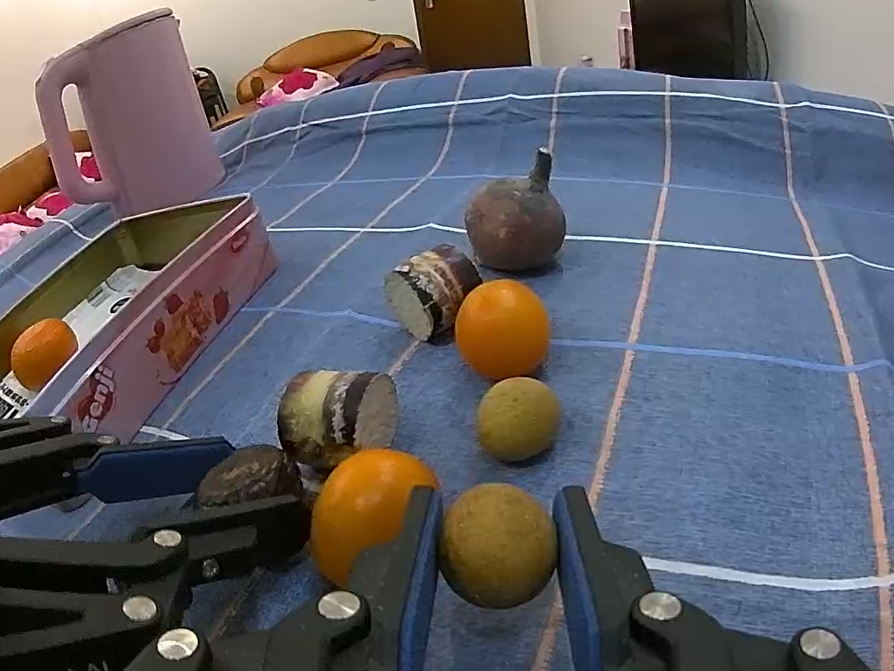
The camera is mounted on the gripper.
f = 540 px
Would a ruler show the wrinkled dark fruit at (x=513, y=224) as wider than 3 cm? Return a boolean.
True

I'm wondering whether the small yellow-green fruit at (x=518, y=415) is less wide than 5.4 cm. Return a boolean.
True

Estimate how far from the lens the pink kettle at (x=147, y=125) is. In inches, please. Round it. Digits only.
16

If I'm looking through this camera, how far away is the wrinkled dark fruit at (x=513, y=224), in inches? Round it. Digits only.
9

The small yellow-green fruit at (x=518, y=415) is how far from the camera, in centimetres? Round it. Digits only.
16

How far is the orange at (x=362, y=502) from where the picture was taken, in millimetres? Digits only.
130

